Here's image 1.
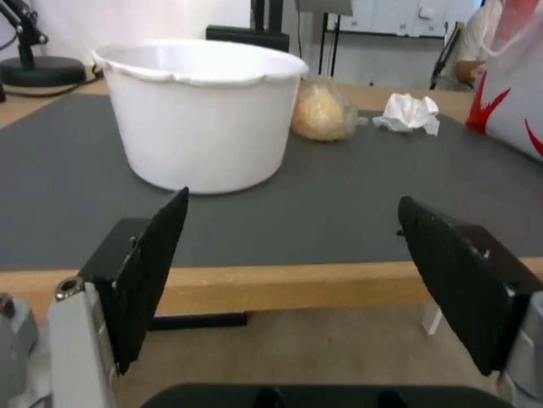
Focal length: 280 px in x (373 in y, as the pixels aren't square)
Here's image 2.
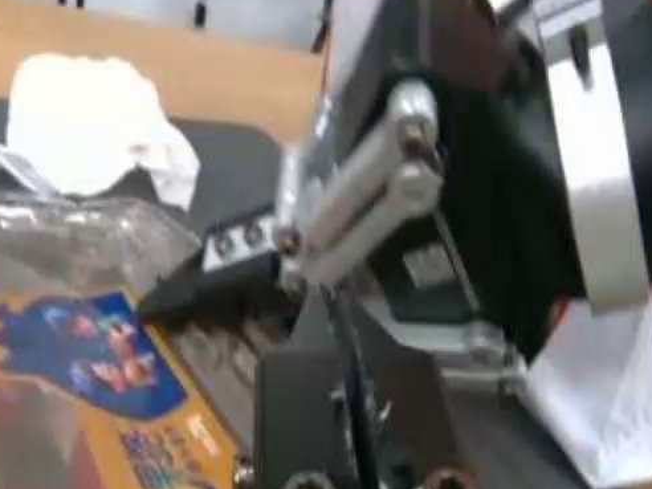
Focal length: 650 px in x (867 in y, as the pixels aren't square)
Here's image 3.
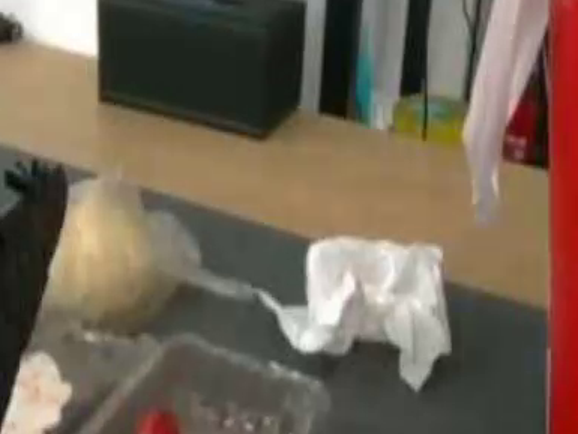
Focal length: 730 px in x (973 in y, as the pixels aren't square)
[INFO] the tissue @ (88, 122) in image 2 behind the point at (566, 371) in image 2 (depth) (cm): 9
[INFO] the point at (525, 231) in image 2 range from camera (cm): 14
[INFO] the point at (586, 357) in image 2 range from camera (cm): 25
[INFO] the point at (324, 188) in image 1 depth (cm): 31
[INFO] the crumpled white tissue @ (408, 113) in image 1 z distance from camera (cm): 48
